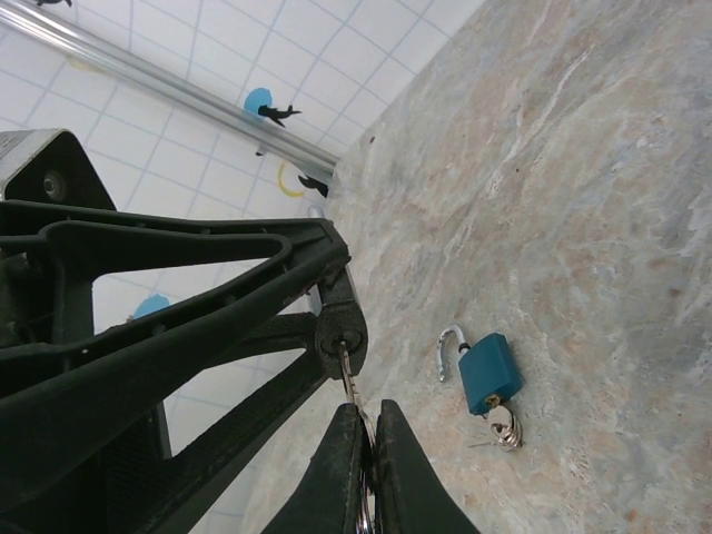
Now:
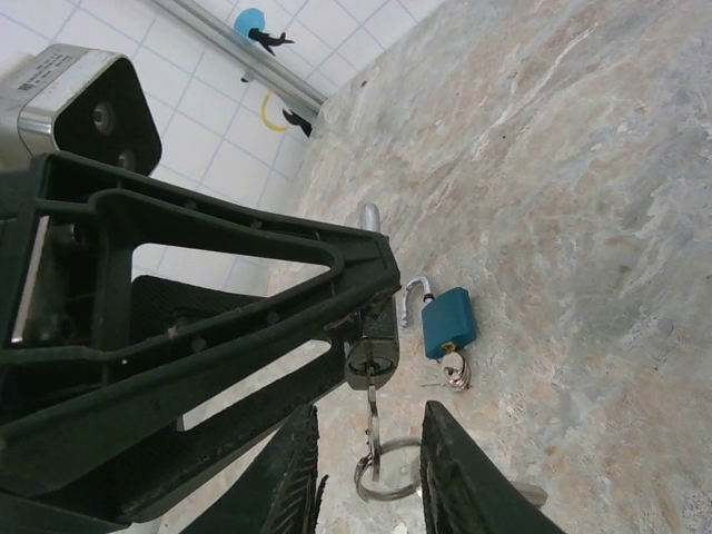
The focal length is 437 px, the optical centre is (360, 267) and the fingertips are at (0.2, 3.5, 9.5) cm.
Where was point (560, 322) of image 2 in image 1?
[612, 360]
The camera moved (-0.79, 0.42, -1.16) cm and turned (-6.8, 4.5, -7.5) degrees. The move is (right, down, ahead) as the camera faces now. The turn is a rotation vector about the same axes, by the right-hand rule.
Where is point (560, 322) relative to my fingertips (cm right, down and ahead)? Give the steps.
Match in image 1: (612, 360)
Lens distortion: small, but there's too little parallax to triangulate reliably
Estimated depth: about 22.5 cm
Right of the camera = (x - centre x) * depth / focal length = (560 - 360) * 22.5 / 437 = 10.3 cm
Down from the camera = (y - centre y) * depth / focal length = (322 - 267) * 22.5 / 437 = 2.8 cm
Offset = (right, down, depth) - fingertips = (10.3, 2.8, 22.5) - (0.2, 3.5, 9.5) = (10.1, -0.7, 13.0) cm
Between the fingers? no
